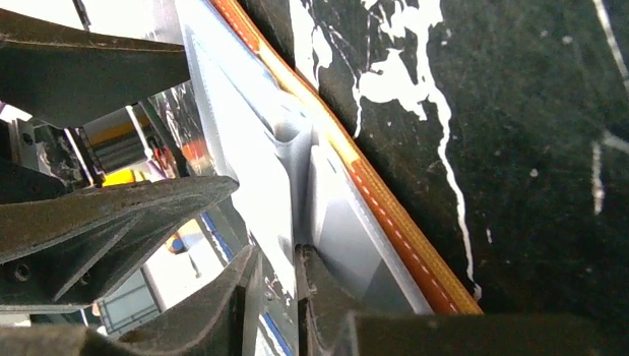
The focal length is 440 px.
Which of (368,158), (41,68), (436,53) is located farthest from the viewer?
(41,68)

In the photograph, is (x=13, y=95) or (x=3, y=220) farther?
(x=13, y=95)

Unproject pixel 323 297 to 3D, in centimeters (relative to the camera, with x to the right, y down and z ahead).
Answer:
(0.2, 2.6, 9.3)

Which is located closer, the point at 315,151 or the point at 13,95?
the point at 315,151

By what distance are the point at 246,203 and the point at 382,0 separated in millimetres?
114

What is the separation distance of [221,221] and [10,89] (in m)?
0.192

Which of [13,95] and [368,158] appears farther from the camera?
[13,95]

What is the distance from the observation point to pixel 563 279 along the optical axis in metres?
0.066

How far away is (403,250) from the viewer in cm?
9.5

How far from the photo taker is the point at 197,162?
323 mm

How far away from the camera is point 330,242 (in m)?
0.124

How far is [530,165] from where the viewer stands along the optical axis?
0.209ft

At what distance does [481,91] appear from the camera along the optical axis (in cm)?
6.6

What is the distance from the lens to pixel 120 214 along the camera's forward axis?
0.452 ft

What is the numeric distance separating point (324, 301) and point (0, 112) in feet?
0.603

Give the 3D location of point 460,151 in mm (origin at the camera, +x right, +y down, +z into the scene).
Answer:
(24, -4, 75)

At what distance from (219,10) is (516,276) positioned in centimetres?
11.2

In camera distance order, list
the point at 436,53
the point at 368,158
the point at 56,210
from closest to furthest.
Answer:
the point at 436,53 < the point at 368,158 < the point at 56,210

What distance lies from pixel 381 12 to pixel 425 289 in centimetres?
5.6

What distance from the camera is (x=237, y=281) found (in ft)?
0.343

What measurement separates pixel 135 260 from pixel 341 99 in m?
0.112

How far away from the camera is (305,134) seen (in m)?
0.115

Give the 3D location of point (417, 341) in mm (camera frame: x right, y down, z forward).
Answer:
(8, 12, 32)
